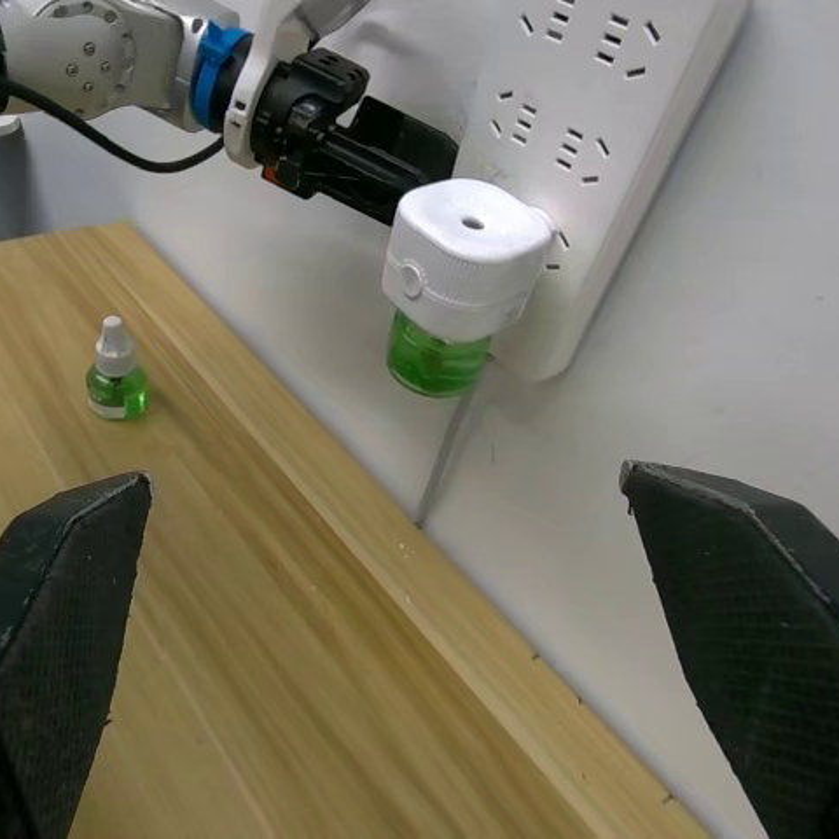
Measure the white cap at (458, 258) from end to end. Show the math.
Actual span ≈ 6.2 cm
Endpoints: (393, 237), (535, 284)
Apparent span = sqrt((535 - 393)^2 + (284 - 237)^2) = 150 px
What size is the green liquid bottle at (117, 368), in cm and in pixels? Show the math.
Actual span ≈ 7.4 cm
Endpoints: (117, 318), (117, 420)
Apparent span = 420 - 318 = 102 px
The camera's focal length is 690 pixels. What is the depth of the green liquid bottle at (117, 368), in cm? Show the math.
Depth = focal length * actual span / apparent span = 690 * 7.4 / 102 = 50.1 cm
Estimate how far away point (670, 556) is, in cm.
9.1
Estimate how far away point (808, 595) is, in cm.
6.5
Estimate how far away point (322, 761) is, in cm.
34.5
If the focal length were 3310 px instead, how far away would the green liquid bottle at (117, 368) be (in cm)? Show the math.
Depth = focal length * actual span / apparent span = 3310 * 7.4 / 102 = 240.1 cm
